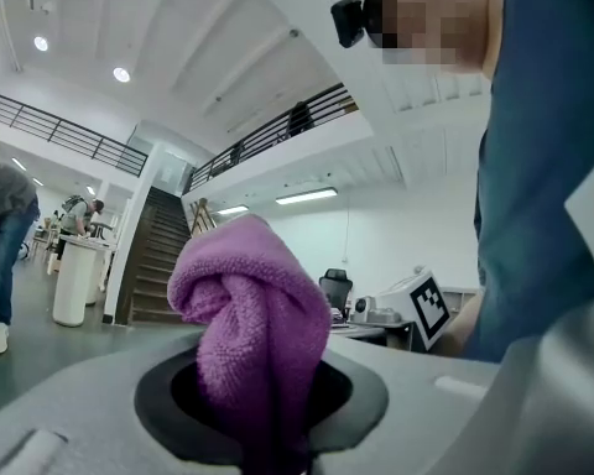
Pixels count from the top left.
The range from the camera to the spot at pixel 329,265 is 308 centimetres.
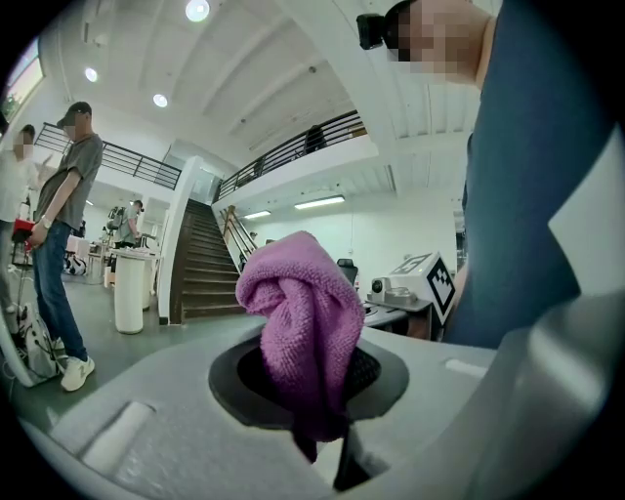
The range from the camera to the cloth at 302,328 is 7 centimetres.
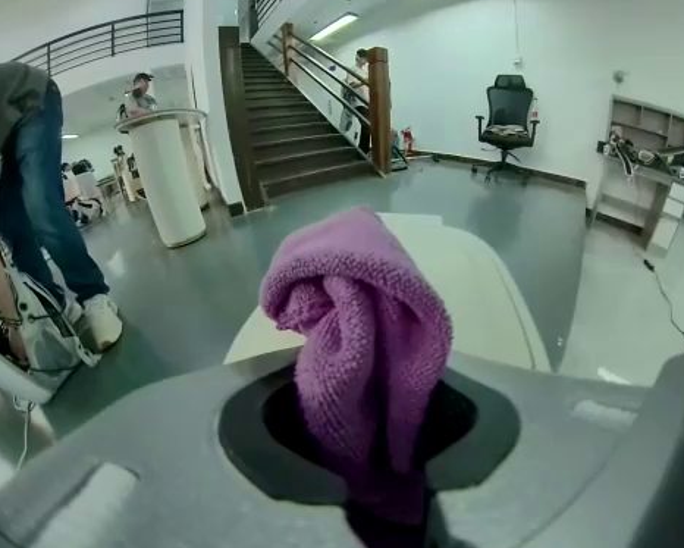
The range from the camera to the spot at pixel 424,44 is 187 centimetres.
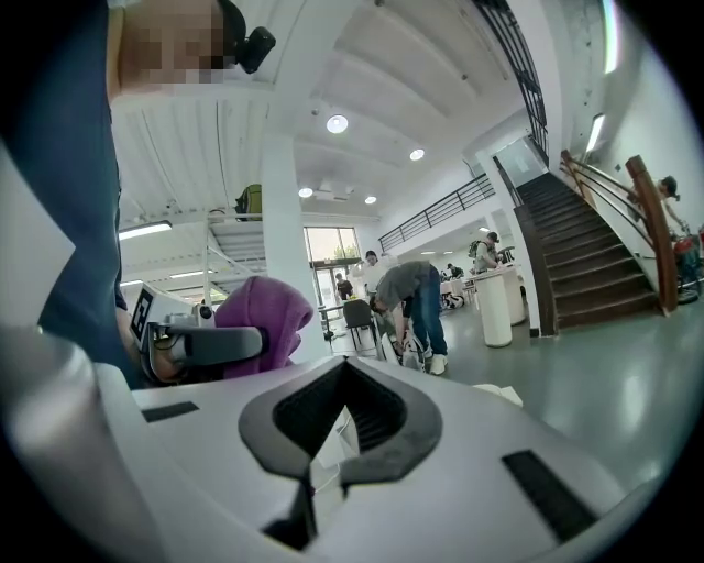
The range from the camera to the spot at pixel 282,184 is 106 centimetres.
